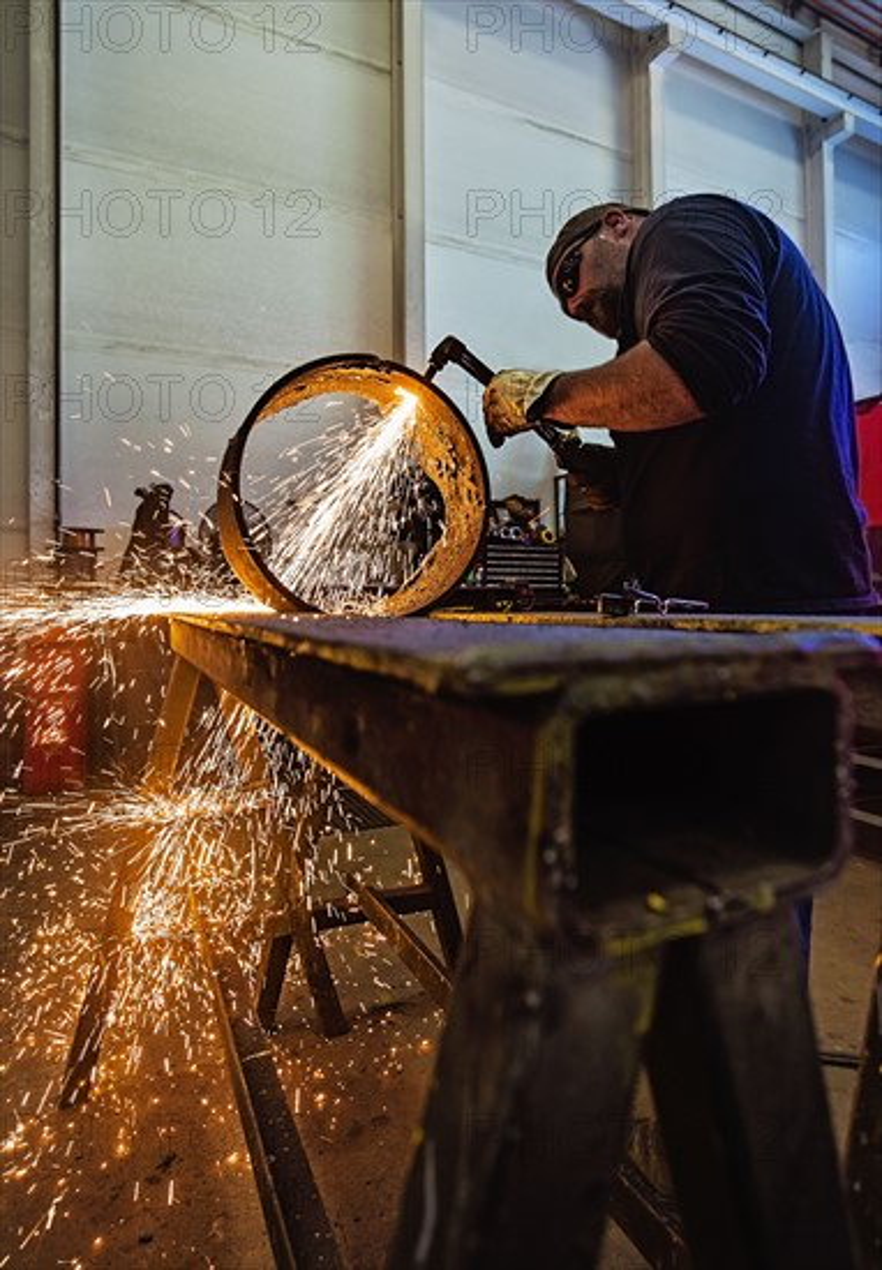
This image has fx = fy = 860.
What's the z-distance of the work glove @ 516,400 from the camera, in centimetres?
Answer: Its depth is about 132cm.
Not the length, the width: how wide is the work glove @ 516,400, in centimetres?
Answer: About 13cm, judging by the image.
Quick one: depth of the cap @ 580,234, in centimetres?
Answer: The depth is 150cm.
